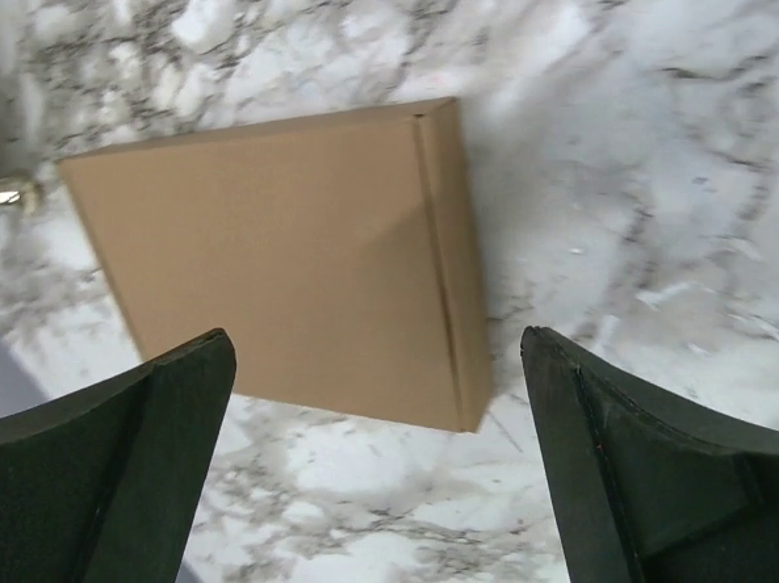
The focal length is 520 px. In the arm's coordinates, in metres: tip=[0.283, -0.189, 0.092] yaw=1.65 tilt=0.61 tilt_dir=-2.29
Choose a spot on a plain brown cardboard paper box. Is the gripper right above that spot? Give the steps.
Plain brown cardboard paper box: at (309, 235)
Spot straight below the gripper: (437, 276)
Offset right in the image ~ -0.053 m
Offset up in the image ~ 0.007 m
Image right, in the arm's axes = (cos(yaw), sin(yaw)) = (cos(1.65), sin(1.65)) = (-0.079, 0.997)
Image up, in the arm's axes = (-sin(yaw), cos(yaw)) = (-0.997, -0.079)
Move = offset right * image right + offset up * image up = -0.053 * (-0.079, 0.997) + 0.007 * (-0.997, -0.079) = (-0.003, -0.053) m
Target = tip + move = (0.283, -0.189) + (-0.003, -0.053) = (0.280, -0.242) m
Length of the move = sqrt((-0.003)**2 + (-0.053)**2) = 0.053 m
Lined up (within 0.02 m)? 0.053 >= 0.02, so no
